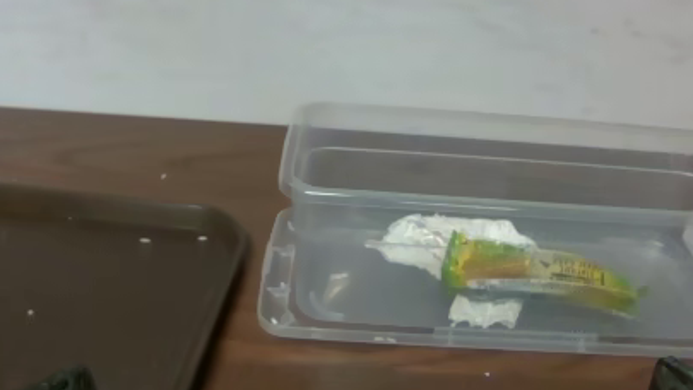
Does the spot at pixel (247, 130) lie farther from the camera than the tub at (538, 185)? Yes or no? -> yes
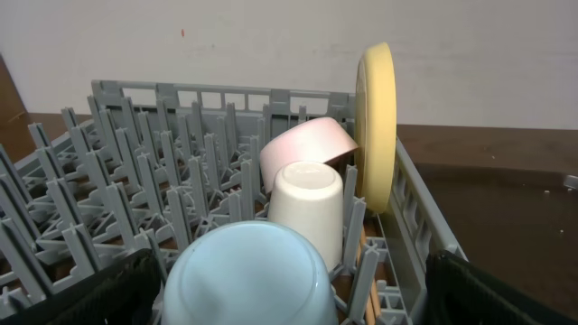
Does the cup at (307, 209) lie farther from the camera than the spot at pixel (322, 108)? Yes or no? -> no
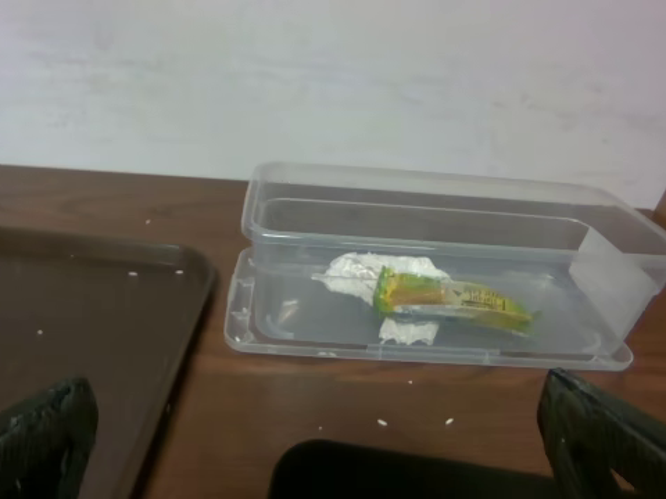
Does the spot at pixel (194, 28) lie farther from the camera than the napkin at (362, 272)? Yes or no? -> yes
